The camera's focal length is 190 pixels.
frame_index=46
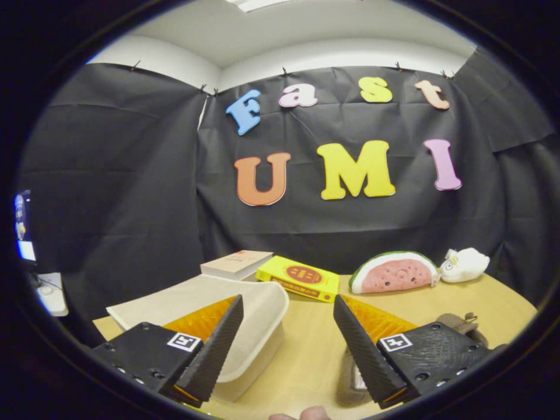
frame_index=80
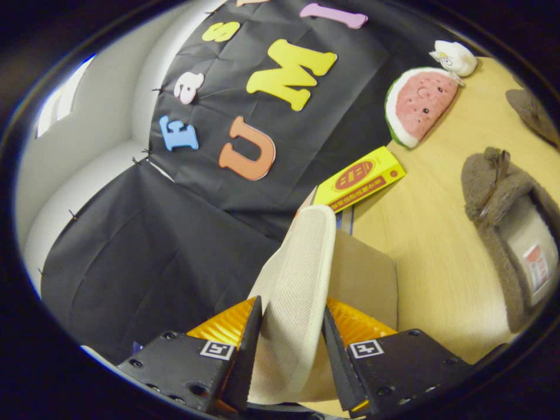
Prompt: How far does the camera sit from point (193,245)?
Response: 0.94 m

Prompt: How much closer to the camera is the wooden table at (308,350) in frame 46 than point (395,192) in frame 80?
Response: 0.11 m

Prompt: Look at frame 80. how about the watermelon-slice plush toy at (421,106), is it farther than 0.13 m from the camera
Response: Yes

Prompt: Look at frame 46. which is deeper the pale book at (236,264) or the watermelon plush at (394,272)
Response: The pale book

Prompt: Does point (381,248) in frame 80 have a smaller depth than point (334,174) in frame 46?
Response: Yes

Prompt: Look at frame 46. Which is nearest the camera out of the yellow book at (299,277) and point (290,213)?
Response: The yellow book at (299,277)

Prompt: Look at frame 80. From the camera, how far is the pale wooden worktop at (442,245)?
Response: 0.18 m

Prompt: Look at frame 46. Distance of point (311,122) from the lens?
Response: 0.87 m

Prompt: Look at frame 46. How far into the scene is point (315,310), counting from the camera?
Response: 0.44 m

